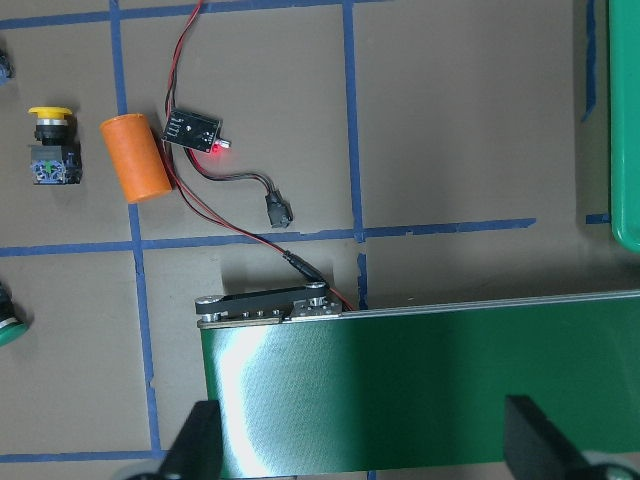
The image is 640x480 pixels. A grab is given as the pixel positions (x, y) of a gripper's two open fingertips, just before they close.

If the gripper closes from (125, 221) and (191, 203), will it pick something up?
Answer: No

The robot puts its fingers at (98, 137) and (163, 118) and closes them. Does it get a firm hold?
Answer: Yes

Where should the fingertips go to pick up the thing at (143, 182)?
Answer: [[109, 168], [175, 150]]

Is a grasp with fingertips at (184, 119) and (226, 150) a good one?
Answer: No

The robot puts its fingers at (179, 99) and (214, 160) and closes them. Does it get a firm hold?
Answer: Yes

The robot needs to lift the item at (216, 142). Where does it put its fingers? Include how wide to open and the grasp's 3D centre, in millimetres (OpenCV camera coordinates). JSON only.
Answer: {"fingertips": [[192, 159], [206, 106]], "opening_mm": 57, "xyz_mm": [-129, -113, 483]}

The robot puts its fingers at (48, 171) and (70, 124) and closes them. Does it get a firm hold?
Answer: No

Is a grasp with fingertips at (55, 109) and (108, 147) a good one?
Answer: No

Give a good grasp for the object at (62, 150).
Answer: [[24, 143], [95, 147]]

